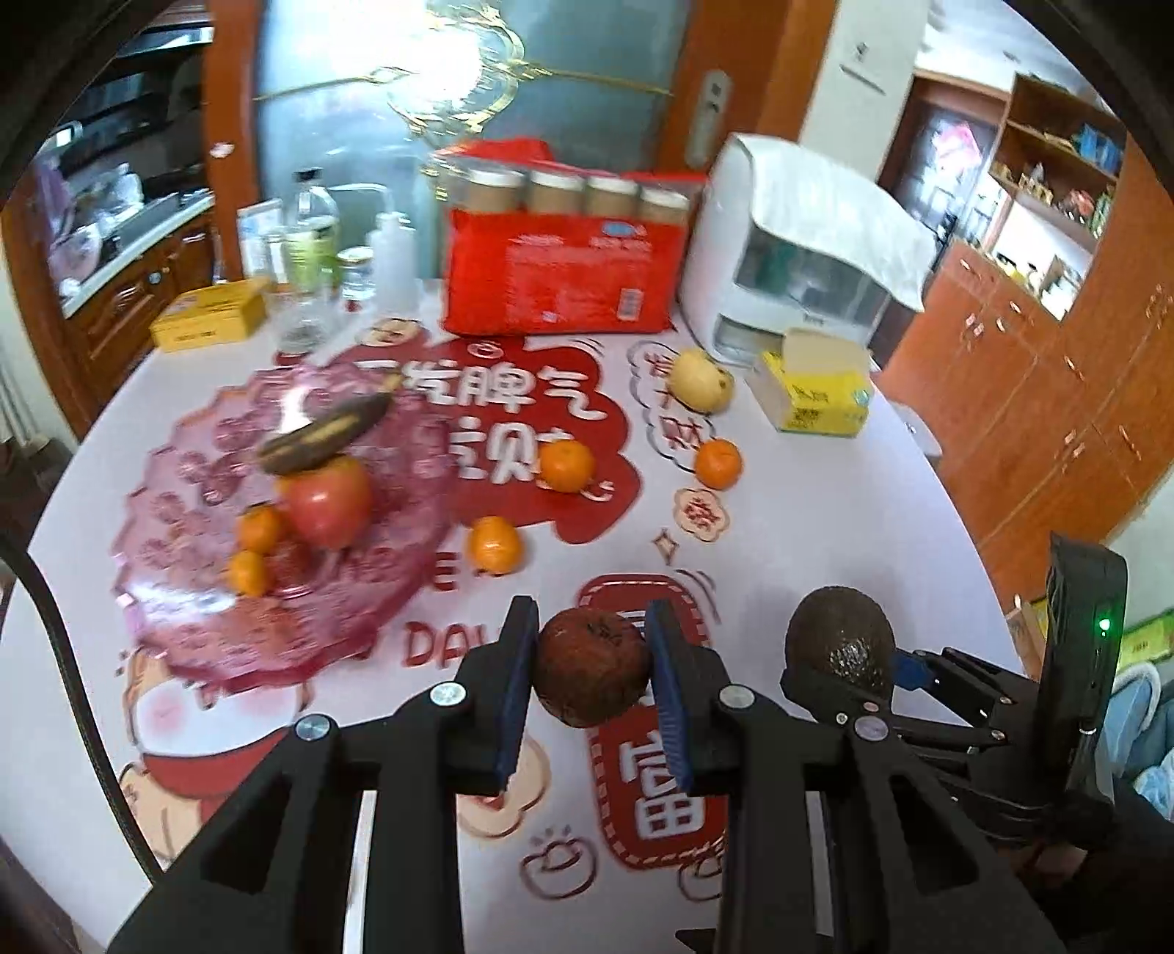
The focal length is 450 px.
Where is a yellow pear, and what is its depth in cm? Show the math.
Position in the image: (701, 380)
Opposite edges: (673, 361), (727, 407)
Span in pixels = √((727 − 673)² + (407 − 361)²) = 71 px
Actual span ≈ 7.3 cm
Distance from the camera = focal length × actual span / span in pixels = 450 × 7.3 / 71 = 46.3 cm
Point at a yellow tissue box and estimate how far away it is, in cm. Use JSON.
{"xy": [815, 393], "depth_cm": 45.3}
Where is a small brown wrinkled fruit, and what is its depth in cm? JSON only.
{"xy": [591, 677], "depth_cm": 10.1}
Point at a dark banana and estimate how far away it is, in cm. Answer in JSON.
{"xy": [327, 441], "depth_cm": 26.0}
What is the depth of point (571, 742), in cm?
24.8
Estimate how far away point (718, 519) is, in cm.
38.1
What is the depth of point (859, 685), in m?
0.159
